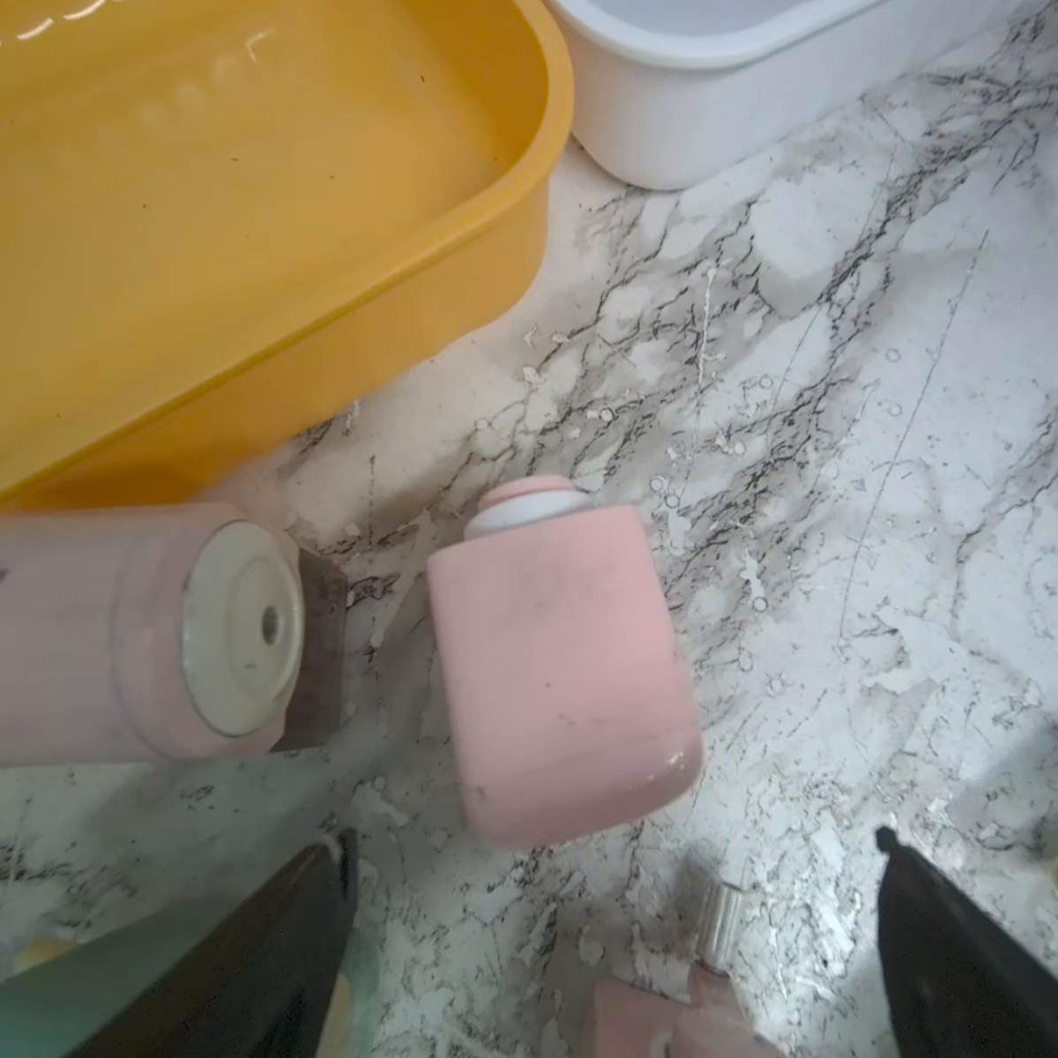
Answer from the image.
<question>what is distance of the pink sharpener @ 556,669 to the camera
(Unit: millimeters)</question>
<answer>~122 mm.</answer>
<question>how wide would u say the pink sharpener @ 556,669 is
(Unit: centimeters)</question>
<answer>~5.0 cm.</answer>
